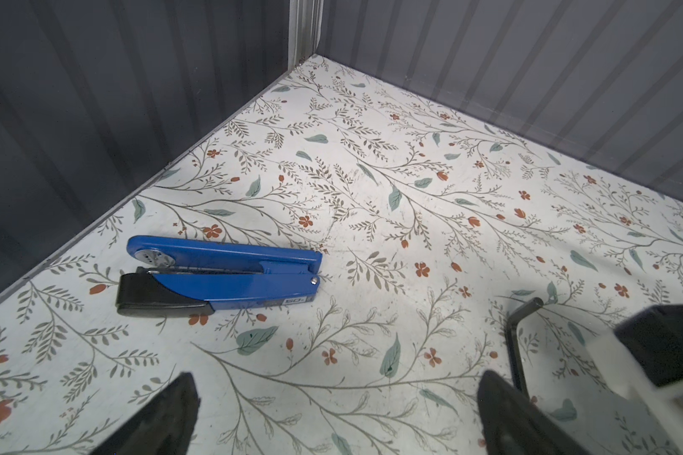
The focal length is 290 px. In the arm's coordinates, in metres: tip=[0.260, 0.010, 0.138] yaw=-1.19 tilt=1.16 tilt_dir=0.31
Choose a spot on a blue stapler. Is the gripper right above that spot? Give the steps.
Blue stapler: at (220, 277)
Where the gripper would land: (304, 436)
Offset right in the image ≈ -0.072 m
Offset up in the image ≈ 0.091 m
Image right, in the arm's axes = (cos(yaw), sin(yaw)) = (cos(-1.19), sin(-1.19)) = (0.372, -0.928)
Image up, in the arm's axes = (-sin(yaw), cos(yaw)) = (0.928, 0.372)
Move = offset right × image right + offset up × image up = -0.072 × (0.372, -0.928) + 0.091 × (0.928, 0.372) = (0.058, 0.101) m
New position = tip + move = (0.260, 0.010) + (0.058, 0.101) = (0.318, 0.111) m
Distance to move = √(0.058² + 0.101²) = 0.116 m
Lined up (within 0.02 m)? 0.116 ≥ 0.02, so no
